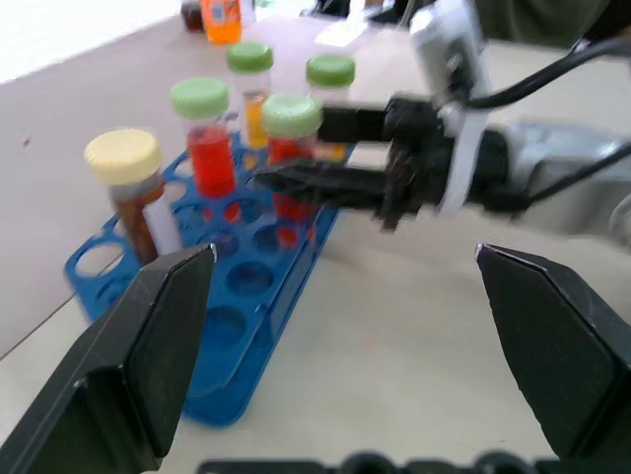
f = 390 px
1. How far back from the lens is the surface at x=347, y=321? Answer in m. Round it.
0.26 m
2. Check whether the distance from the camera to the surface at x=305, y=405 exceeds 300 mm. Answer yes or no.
no
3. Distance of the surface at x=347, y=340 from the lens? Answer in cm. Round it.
25 cm
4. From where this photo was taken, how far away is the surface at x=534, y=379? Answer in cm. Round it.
8 cm
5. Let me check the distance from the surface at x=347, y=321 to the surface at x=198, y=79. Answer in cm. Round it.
18 cm
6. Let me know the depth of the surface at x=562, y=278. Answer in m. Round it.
0.08 m
